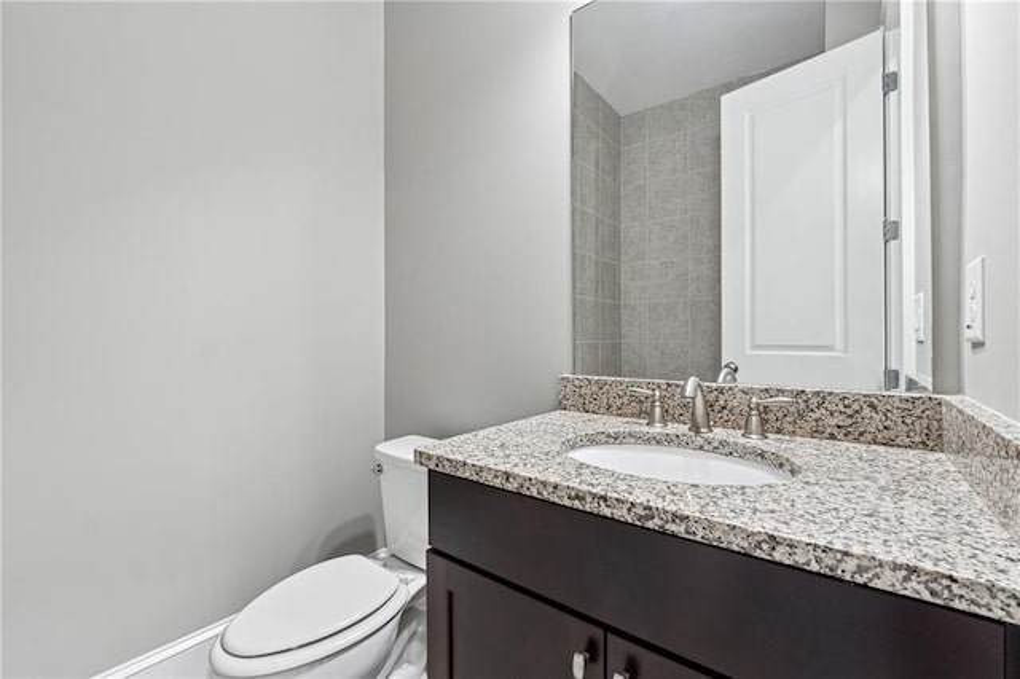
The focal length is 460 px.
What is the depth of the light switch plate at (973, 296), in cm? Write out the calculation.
Edge pixels: (974, 259), (974, 349)
Real size ≈ 13.4 cm
Size in the image = 349 − 259 = 90 px
Distance from the camera = focal length × real size / size in the image = 460 × 13.4 / 90 = 68.5 cm
